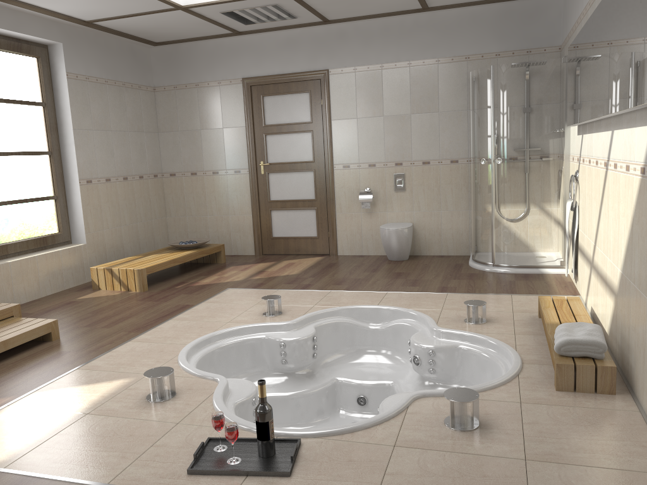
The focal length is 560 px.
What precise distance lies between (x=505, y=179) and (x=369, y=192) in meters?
1.69

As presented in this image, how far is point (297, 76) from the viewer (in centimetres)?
642

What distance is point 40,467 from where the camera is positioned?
225 centimetres

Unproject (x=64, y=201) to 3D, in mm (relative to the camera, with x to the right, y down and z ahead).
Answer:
(-2667, -426, 5761)

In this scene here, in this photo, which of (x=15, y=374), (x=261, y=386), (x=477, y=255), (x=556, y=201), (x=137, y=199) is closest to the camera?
(x=261, y=386)

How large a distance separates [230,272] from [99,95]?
2383mm

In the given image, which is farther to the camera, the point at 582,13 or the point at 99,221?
the point at 99,221

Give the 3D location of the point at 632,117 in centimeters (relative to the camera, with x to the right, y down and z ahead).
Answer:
(145, -59, 263)

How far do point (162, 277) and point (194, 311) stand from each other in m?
1.56

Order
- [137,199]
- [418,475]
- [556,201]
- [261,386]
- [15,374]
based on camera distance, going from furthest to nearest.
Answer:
[137,199]
[556,201]
[15,374]
[261,386]
[418,475]

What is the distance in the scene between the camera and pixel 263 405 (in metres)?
2.19

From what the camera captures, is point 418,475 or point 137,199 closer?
point 418,475

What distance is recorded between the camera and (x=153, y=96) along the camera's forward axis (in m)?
6.99

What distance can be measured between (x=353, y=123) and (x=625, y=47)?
4.10m

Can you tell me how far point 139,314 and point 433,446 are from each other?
295 centimetres

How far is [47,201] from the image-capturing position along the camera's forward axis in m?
5.59

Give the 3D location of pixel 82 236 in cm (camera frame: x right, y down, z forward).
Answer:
(-251, -6, 584)

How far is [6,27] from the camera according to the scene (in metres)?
4.91

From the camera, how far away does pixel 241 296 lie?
4.89m

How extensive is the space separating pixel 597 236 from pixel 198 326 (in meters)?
2.78

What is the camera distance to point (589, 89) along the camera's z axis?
3.32 m

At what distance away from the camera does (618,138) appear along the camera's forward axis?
9.66 ft

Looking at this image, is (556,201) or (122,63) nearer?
(556,201)
